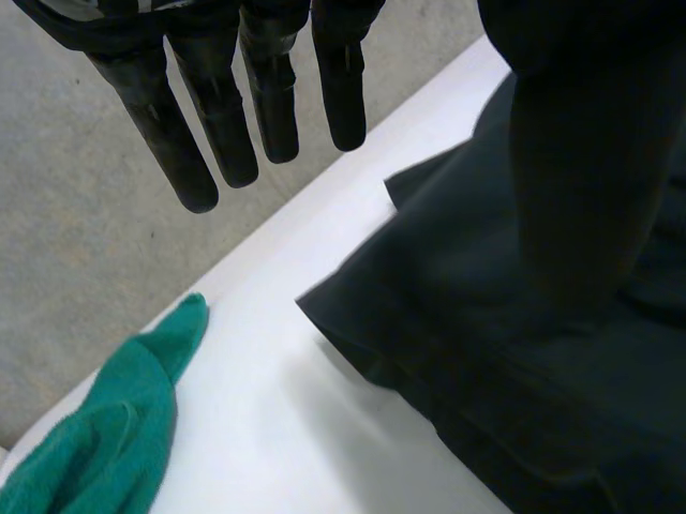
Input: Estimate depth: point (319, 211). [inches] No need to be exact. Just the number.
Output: 22
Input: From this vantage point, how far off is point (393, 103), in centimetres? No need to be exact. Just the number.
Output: 78
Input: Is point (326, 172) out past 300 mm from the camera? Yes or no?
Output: Yes
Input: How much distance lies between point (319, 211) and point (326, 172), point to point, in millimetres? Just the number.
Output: 174
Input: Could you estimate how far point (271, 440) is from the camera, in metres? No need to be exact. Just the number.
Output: 0.26
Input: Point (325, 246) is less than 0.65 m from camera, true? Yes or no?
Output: Yes
